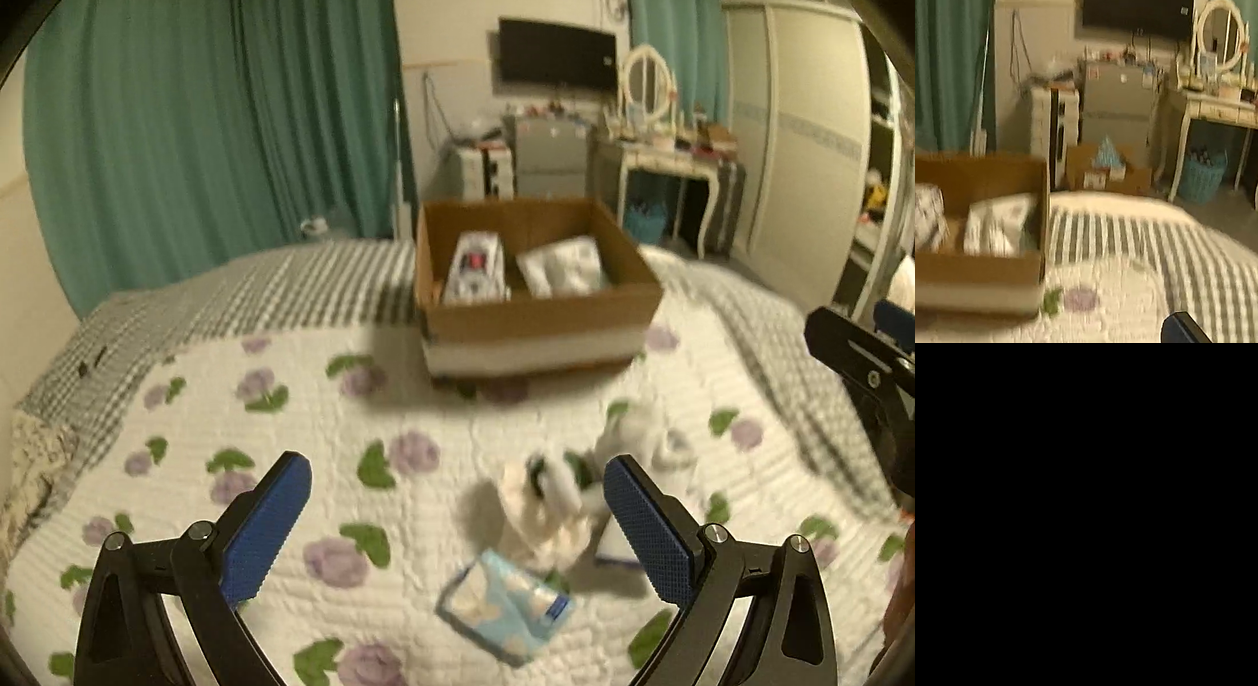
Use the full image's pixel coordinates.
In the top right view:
Of point 1067,56 and the open cardboard box @ 948,267, which sits deeper in the scene? Use a full sentence.
When point 1067,56 and the open cardboard box @ 948,267 are compared by camera distance, the farther is point 1067,56.
Given the grey checked sheet @ 1213,283 and the floor @ 1227,214, return the one farther from the camera. Use a full sentence.
Looking at the grey checked sheet @ 1213,283 and the floor @ 1227,214, the one further back is the floor.
Tell me the distance from the viewpoint to the dressing table @ 1224,105. Use a full sentence.
The image puts the dressing table @ 1224,105 at a depth of 6.1 feet.
